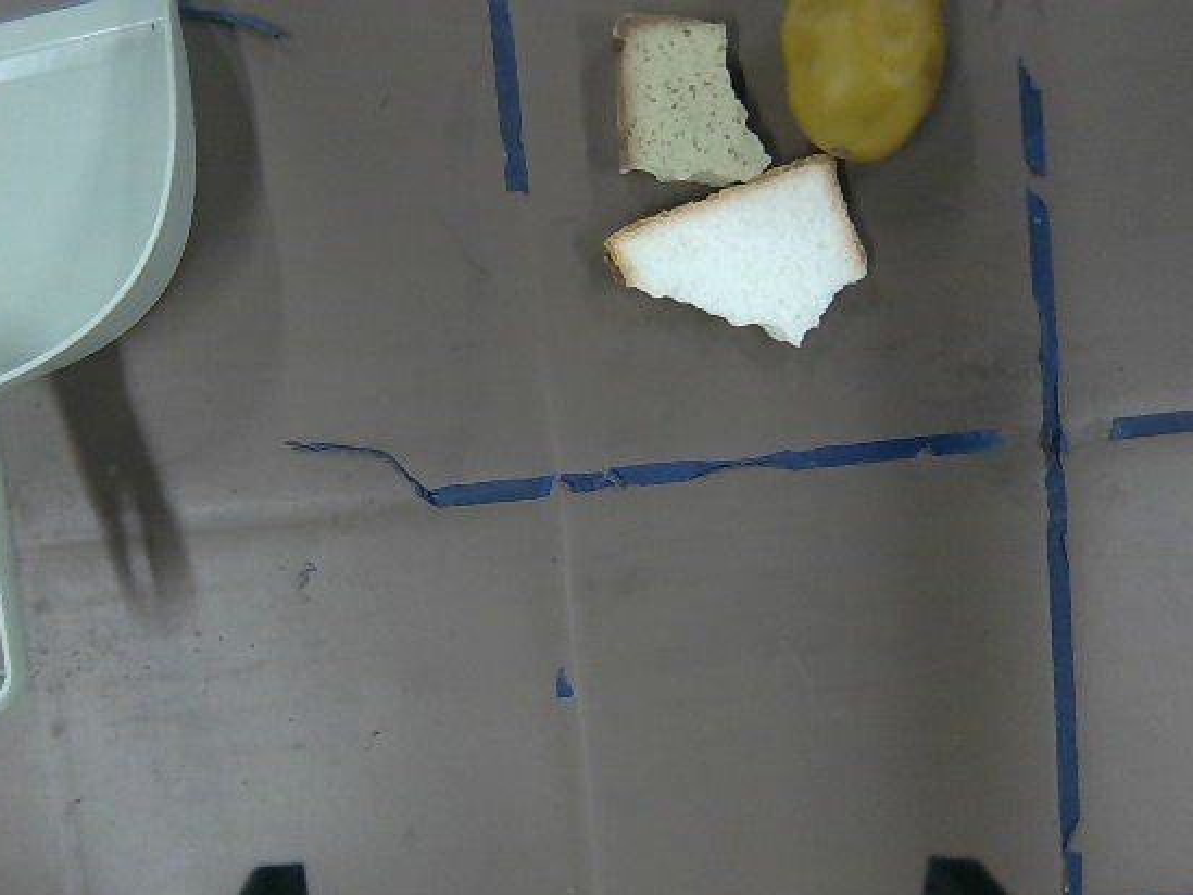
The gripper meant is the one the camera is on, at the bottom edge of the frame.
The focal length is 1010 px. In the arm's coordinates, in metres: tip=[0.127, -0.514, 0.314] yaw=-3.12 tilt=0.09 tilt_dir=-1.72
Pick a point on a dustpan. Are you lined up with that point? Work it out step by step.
Dustpan: at (18, 153)
Going straight down, the gripper lands at: (556, 625)
Error right in the image ≈ -0.237 m
Error up in the image ≈ 0.222 m
Image right, in the arm's axes = (cos(yaw), sin(yaw)) = (cos(-3.12), sin(-3.12)) = (-1.000, -0.022)
Image up, in the arm's axes = (-sin(yaw), cos(yaw)) = (0.022, -1.000)
Move = error right · image right + error up · image up = -0.237 · (-1.000, -0.022) + 0.222 · (0.022, -1.000) = (0.242, -0.217) m
Goal = tip + move = (0.127, -0.514) + (0.242, -0.217) = (0.369, -0.731) m
Length of the move = √(0.242² + (-0.217)²) = 0.325 m
Lined up (within 0.02 m)? 0.325 ≥ 0.02, so no
